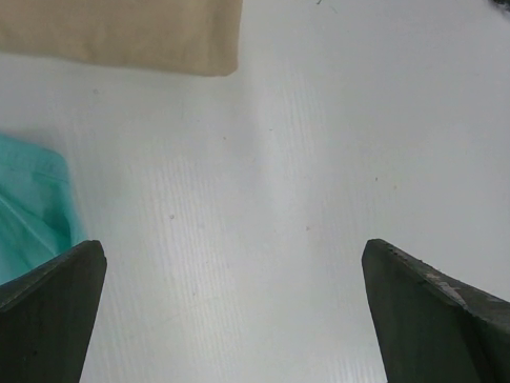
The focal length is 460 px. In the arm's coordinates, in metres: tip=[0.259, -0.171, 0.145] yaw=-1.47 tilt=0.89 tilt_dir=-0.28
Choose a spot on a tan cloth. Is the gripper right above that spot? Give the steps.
Tan cloth: at (118, 1)
Going straight down, the gripper lands at: (141, 208)
Gap right in the image ≈ -0.014 m
Gap up in the image ≈ 0.112 m
Image right, in the arm's axes = (cos(yaw), sin(yaw)) = (cos(-1.47), sin(-1.47)) = (0.101, -0.995)
Image up, in the arm's axes = (-sin(yaw), cos(yaw)) = (0.995, 0.101)
Move = gap right × image right + gap up × image up = -0.014 × (0.101, -0.995) + 0.112 × (0.995, 0.101) = (0.110, 0.025) m
New position = tip + move = (0.259, -0.171) + (0.110, 0.025) = (0.369, -0.146) m
Distance to move = √(0.110² + 0.025²) = 0.113 m
Lined up (within 0.02 m)? 0.113 ≥ 0.02, so no
